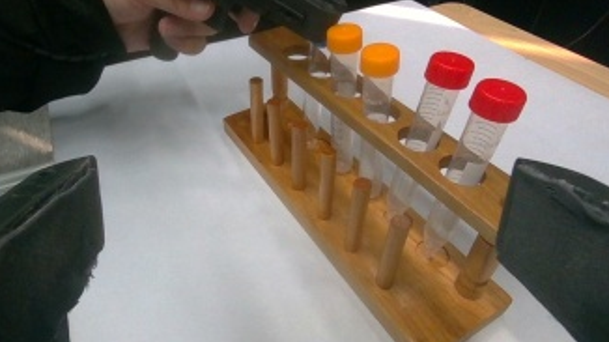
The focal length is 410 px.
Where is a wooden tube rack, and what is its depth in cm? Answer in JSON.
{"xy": [439, 299], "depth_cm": 22.7}
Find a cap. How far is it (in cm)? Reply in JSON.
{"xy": [497, 98], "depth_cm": 17.3}
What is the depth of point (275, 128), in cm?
29.0
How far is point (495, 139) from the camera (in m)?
0.186
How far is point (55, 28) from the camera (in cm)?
30.0
